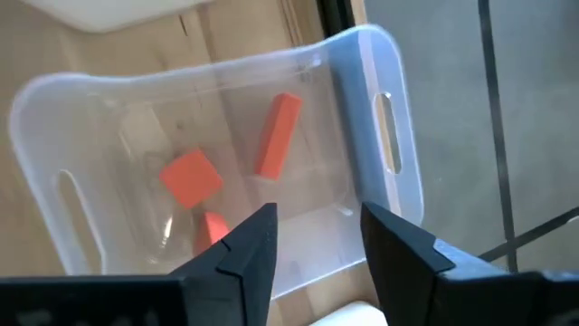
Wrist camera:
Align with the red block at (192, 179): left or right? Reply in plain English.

For the red block at (192, 179), it's left.

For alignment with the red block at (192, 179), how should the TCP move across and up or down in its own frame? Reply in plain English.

Go 77 mm to the left and 20 mm down.

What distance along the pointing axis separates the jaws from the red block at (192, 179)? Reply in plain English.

Roughly 78 mm.

